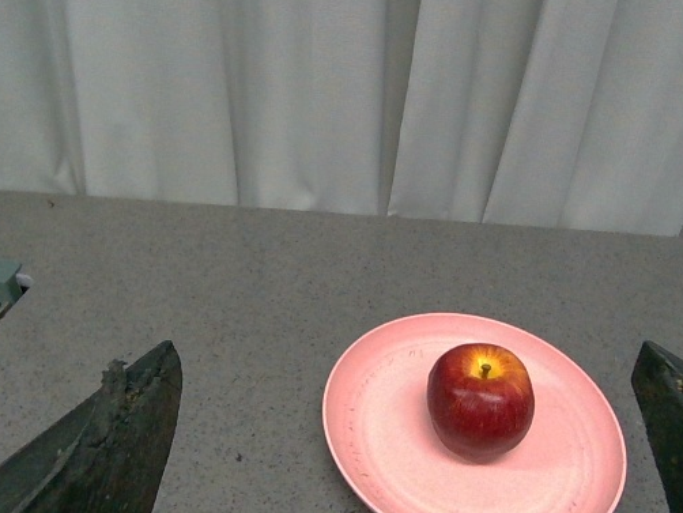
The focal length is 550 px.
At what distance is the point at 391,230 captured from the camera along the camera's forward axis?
69.1 cm

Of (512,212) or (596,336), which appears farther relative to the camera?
(512,212)

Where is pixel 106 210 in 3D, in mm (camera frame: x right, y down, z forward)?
(-303, -60, 704)

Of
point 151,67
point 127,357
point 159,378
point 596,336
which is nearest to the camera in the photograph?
point 159,378

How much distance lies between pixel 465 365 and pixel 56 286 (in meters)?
0.43

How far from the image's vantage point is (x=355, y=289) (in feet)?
1.91

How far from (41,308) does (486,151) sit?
0.53m

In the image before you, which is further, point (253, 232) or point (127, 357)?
point (253, 232)

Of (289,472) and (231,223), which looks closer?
(289,472)

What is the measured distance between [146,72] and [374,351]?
42.7 cm

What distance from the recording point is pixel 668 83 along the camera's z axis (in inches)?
23.71

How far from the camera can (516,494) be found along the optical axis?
0.38 m

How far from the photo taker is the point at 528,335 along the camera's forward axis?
19.21 inches

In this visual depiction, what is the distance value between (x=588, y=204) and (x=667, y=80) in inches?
6.72

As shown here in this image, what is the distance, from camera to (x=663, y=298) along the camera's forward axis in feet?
1.97

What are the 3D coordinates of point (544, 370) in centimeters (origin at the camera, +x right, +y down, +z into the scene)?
(17.7, 10.0, 46.8)

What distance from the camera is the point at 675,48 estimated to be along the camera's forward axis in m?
0.58

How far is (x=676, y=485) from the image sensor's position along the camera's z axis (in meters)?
0.09

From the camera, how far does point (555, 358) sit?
0.47 meters

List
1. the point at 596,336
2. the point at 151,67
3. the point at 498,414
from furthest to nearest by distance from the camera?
1. the point at 151,67
2. the point at 596,336
3. the point at 498,414

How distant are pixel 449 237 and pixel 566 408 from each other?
29.4cm

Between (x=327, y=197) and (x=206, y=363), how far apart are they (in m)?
0.31

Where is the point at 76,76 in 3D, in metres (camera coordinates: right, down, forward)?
(-0.314, -0.213, 0.647)
